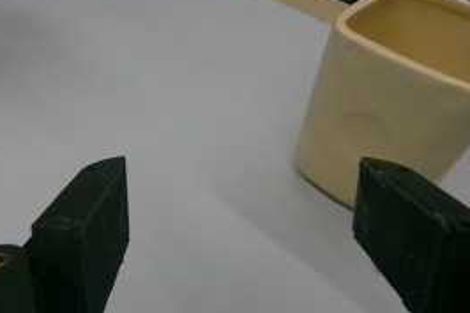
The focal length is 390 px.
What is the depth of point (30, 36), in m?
0.36
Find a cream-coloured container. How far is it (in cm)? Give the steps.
Location: (428, 55)
Endpoints: (327, 192), (462, 0)
Size in pixels = √((462 − 327)² + (192 − 0)²) = 235 px
True size ≈ 13.0 cm
Distance = focal length × true size ÷ size in pixels = 390 × 13.0 ÷ 235 = 21.6 cm
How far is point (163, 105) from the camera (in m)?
0.31
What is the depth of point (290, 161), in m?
0.27
